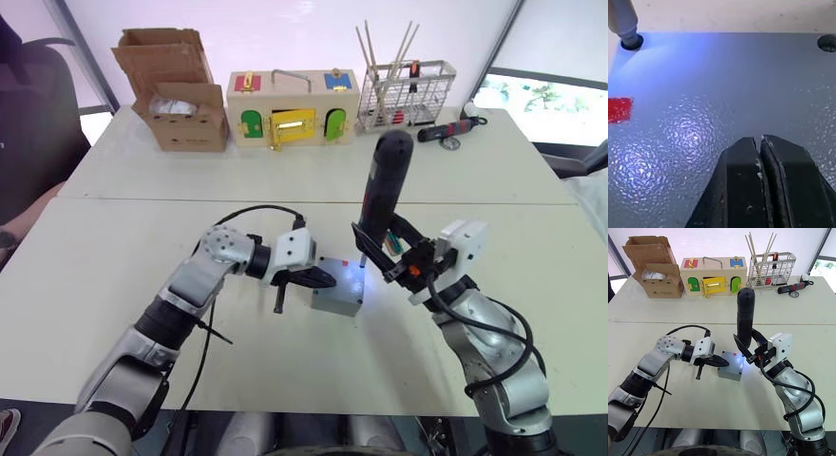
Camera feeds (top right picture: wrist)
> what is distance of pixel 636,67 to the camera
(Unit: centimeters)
About 12.8 centimeters.
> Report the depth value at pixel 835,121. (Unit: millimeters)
About 108 millimeters.
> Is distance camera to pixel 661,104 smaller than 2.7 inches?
Nope.
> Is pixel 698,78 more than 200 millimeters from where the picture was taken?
Nope.
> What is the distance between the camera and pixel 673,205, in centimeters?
About 10.0 centimeters.
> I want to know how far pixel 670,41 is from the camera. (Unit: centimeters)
About 13.4 centimeters.
